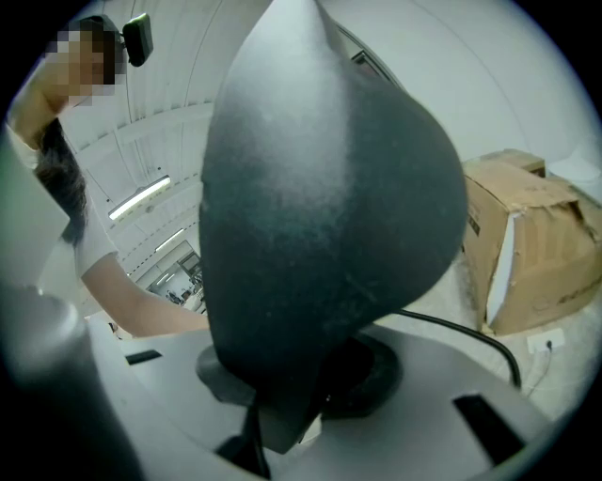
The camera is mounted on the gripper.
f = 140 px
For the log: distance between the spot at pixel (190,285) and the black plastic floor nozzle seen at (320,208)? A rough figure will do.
8011 millimetres
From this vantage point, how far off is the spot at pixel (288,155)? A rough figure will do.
56 millimetres
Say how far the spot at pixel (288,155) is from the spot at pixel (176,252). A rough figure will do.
7770 millimetres
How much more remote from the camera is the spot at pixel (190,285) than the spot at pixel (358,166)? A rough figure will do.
5559 millimetres
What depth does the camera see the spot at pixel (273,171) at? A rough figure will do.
56 millimetres
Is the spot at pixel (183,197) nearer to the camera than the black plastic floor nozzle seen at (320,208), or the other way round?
the black plastic floor nozzle seen at (320,208)
